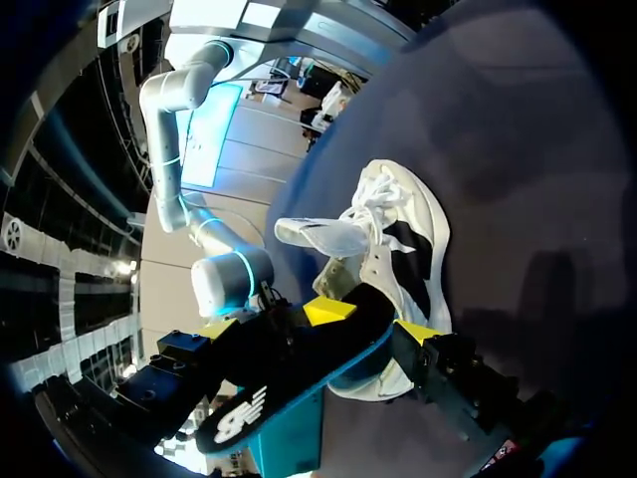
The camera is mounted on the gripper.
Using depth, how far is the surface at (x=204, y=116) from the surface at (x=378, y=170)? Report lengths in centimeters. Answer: 201.7 centimeters
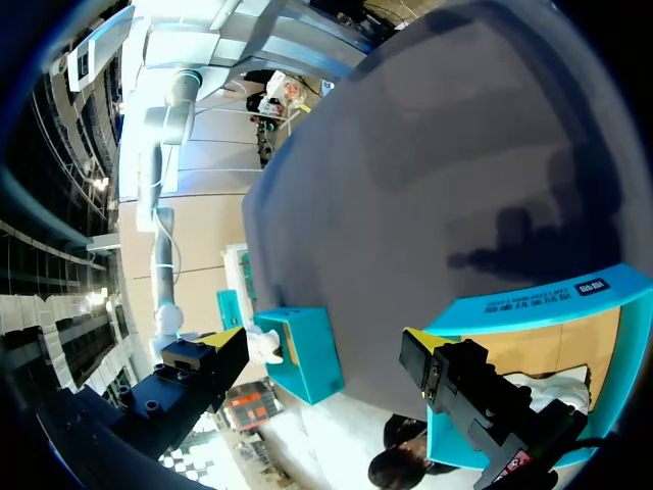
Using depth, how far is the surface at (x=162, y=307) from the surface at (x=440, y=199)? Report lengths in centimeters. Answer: 83.5 centimeters
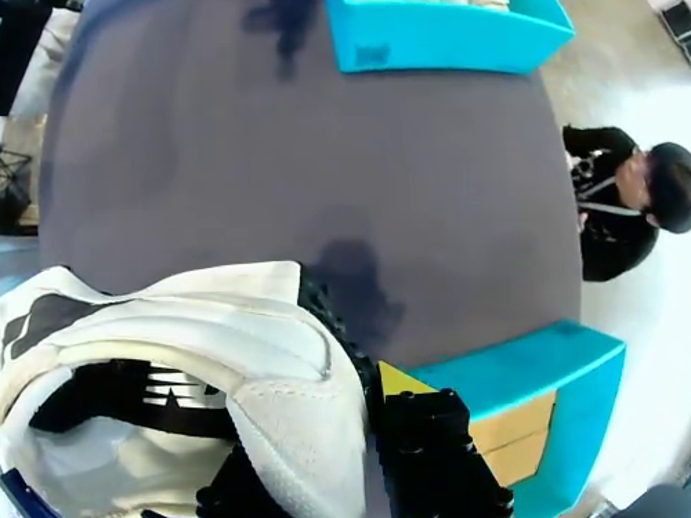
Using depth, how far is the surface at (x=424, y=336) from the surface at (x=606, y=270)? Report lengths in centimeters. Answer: 68.7 centimeters
